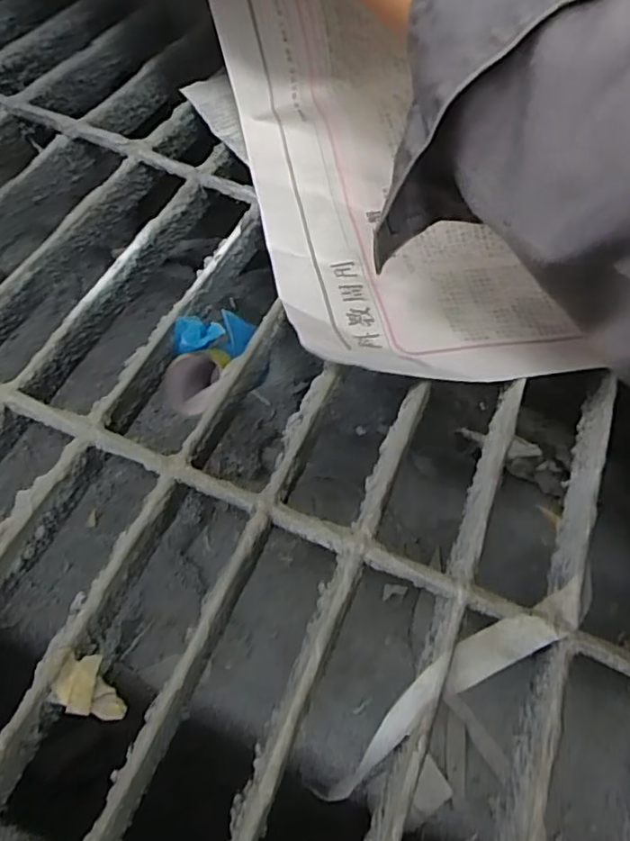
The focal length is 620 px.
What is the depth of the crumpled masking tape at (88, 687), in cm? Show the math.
Endpoints: (50, 701), (123, 701)
True size ~ 2.5 cm
Apparent size = 123 - 50 = 73 px
Distance = focal length * true size / apparent size = 620 * 2.5 / 73 = 21.2 cm
